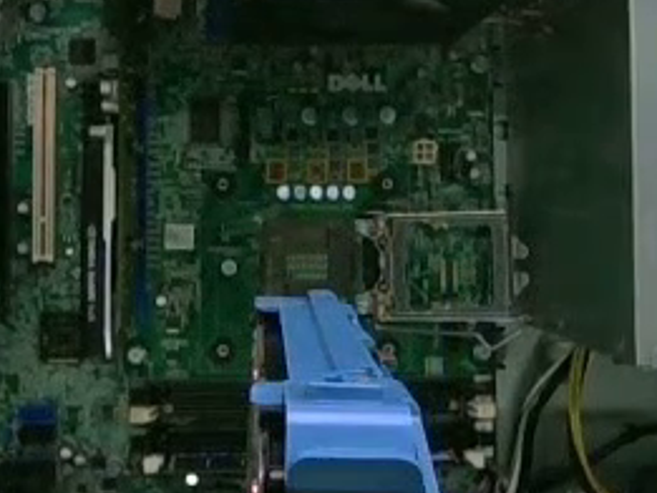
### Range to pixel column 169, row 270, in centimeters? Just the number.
45.1

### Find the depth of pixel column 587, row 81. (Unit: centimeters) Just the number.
36.1

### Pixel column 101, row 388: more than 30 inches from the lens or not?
Nope

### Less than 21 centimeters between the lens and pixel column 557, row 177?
Nope

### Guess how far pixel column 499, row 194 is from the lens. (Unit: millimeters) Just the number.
460

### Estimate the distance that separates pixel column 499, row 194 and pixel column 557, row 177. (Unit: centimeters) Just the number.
6.2

